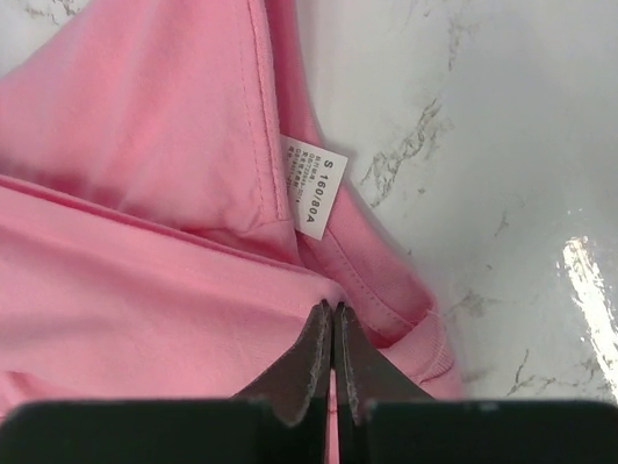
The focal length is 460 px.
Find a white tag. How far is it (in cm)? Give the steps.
Pixel: (315, 169)
Edge pixels: (292, 215), (315, 146)
Size in pixels = √((315 − 292)² + (215 − 146)²) = 73 px
Real size ≈ 2.6 cm
Depth = focal length × real size / size in pixels = 460 × 2.6 / 73 = 16.4 cm
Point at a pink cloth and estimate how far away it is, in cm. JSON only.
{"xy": [142, 268], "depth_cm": 18.2}
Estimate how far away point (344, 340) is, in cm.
11.3
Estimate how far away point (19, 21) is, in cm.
20.9
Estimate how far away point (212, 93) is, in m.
0.163
